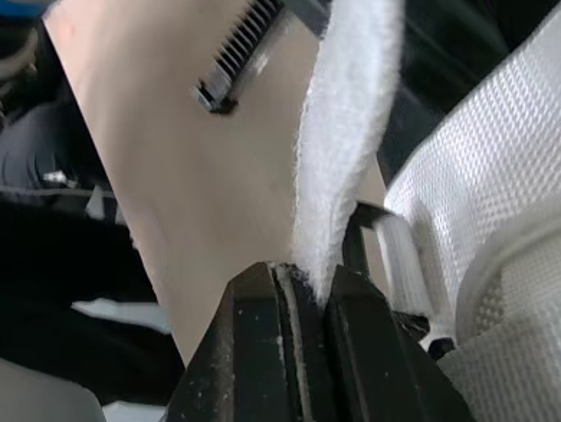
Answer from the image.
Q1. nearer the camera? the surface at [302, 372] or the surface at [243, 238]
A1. The surface at [302, 372] is nearer the lens.

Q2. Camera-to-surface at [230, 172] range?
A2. It's roughly 24.1cm from the lens.

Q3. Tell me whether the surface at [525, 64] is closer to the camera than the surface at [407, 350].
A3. Nope

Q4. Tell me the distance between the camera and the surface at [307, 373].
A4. Depth: 6.4cm.

